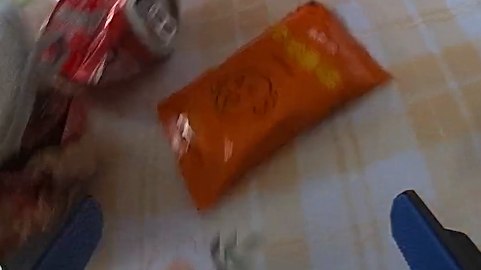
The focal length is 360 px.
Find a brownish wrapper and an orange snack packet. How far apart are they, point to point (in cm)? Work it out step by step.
Brownish wrapper: at (13, 207), depth: about 14.9 cm
Orange snack packet: at (271, 96), depth: about 18.3 cm
Offset in the image plane: about 14.2 cm
Depth offset = 18.3 - 14.9 = 3.4 cm
Straight-line distance = sqrt(offset in the image plane^2 + depth offset^2) = sqrt(14.2^2 + 3.4^2) = 14.6 cm
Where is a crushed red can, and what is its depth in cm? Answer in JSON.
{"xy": [113, 37], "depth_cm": 20.8}
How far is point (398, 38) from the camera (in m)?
0.183
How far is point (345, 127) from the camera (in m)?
0.167
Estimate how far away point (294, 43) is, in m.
0.198
